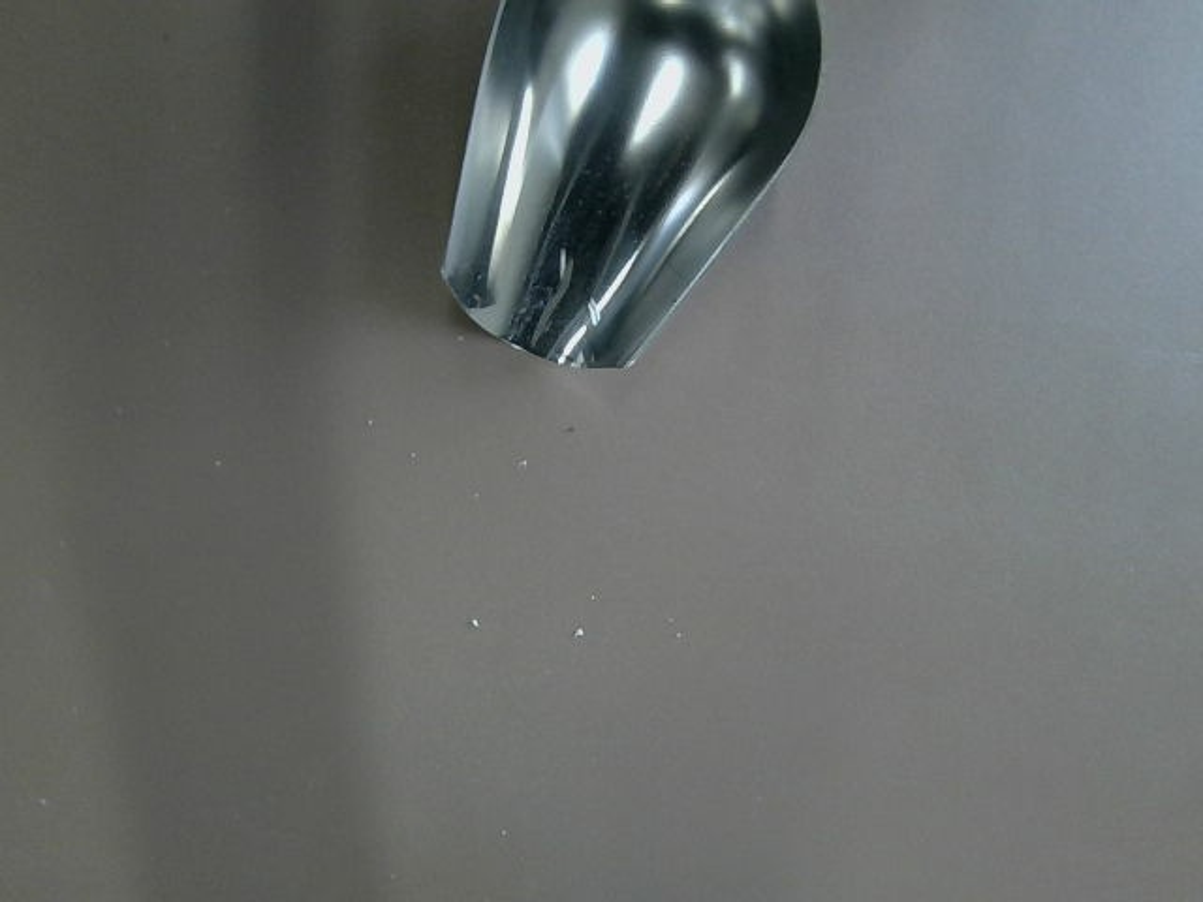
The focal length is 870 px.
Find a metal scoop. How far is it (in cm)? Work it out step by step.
Pixel: (636, 123)
Opposite edges: (468, 138), (758, 196)
Span in the image = sqrt((758 - 468)^2 + (196 - 138)^2) = 296 px
Real span ≈ 9.2 cm
Depth = focal length * real span / span in the image = 870 * 9.2 / 296 = 27.0 cm
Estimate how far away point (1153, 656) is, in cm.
35.3
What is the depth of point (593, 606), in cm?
32.5
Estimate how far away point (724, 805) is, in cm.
34.6
